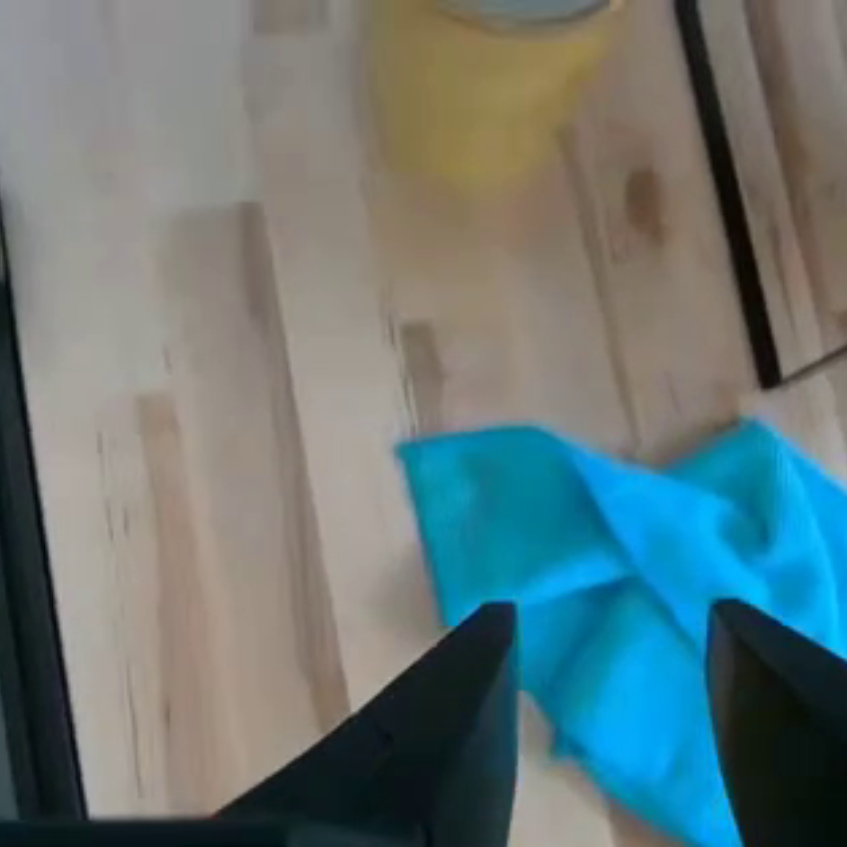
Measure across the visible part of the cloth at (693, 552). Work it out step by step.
Real span ≈ 14.7 cm
Endpoints: (551, 730), (786, 438)
Span in the image = √((786 - 551)² + (730 - 438)²) = 375 px
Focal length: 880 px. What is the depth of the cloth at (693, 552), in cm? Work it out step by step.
Distance from the camera = focal length · real span / span in the image = 880 · 14.7 / 375 = 34.5 cm
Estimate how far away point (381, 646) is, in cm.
33.5
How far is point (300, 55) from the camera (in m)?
0.36
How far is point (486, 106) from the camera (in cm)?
28.8
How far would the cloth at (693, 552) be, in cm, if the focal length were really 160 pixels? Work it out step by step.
Distance from the camera = focal length · real span / span in the image = 160 · 14.7 / 375 = 6.3 cm
